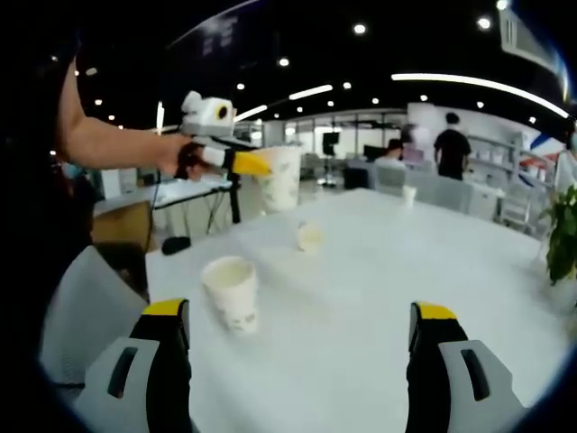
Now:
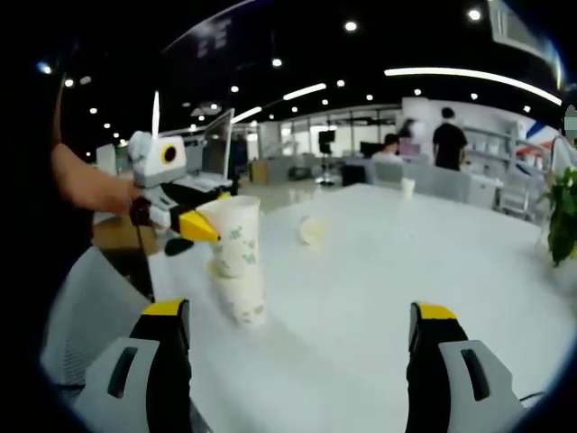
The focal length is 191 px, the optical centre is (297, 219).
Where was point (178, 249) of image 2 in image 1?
[175, 248]
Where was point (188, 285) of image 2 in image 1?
[185, 286]
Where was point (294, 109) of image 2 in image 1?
[299, 109]
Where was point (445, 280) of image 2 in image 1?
[440, 295]
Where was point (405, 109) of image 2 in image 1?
[410, 114]
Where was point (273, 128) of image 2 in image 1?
[278, 127]
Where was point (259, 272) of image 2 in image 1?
[250, 283]
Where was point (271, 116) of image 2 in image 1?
[276, 115]
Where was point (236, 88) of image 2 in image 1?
[242, 86]
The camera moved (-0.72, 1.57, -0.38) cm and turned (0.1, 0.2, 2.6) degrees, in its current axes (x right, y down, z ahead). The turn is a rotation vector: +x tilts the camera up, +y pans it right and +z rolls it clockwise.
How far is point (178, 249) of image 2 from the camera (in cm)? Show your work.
Match in image 1: (175, 248)
Lens distortion: too large to triangulate
Depth by eye ≈ 46.1 cm
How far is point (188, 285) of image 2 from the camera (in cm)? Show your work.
Match in image 1: (185, 286)
Lens distortion: too large to triangulate
Depth by eye ≈ 33.4 cm
